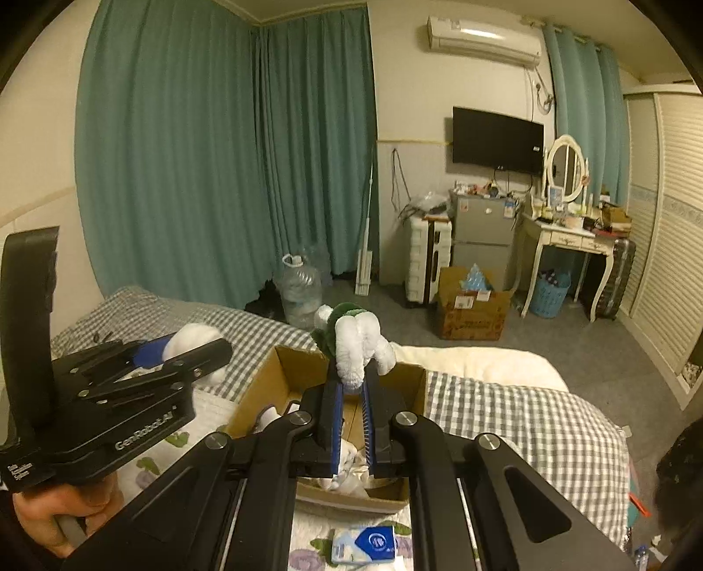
please estimate depth for the dressing table at (571,245)
(Unit: centimeters) Reply in plain English.
The camera is 135 cm from the dressing table at (571,245).

In terms of depth, which comes first from the camera: the cardboard carton at (470,307) or point (270,501)? Reply in plain English.
That's point (270,501).

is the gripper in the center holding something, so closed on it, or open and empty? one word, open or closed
Closed

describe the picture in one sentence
A gripper holds a white and green plush-looking item above an open cardboard box on a bed with checkered bedding, with a second hand-held gripper at left and teal curtains, a wall-mounted TV and a white dressing table in the room behind.

What is the distance between the dressing table at (571,245) and the cardboard carton at (470,307), measured point to point? (Unit: centimeters) Reply in plain English.
Close to 91 cm.

Estimate the camera's range to point (583,318). (Unit: centimeters) Reply in plain English.
I'd estimate 159 cm.

